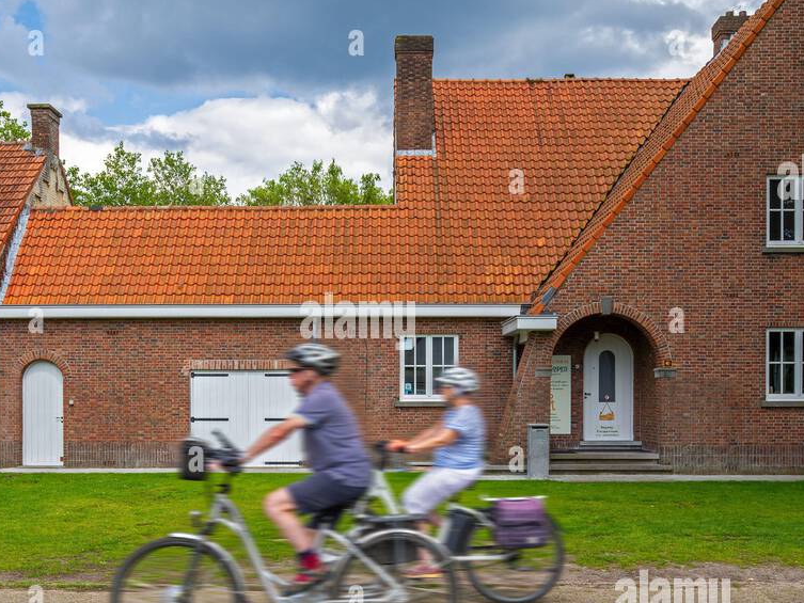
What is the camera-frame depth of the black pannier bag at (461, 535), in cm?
707.8
